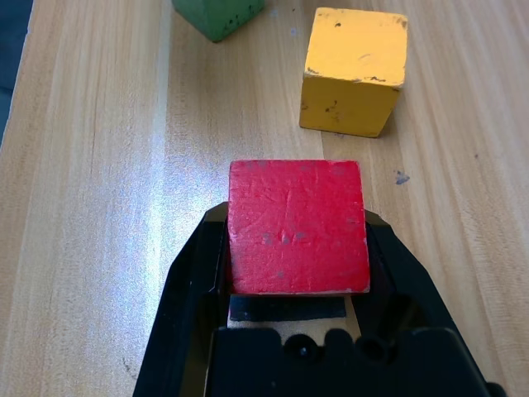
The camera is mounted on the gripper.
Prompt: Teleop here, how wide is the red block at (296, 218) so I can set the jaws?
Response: Approximately 4.3 centimeters.

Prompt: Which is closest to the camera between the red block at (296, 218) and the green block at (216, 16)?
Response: The red block is in front.

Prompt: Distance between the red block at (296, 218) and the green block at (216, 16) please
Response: I get 13.0 centimeters.

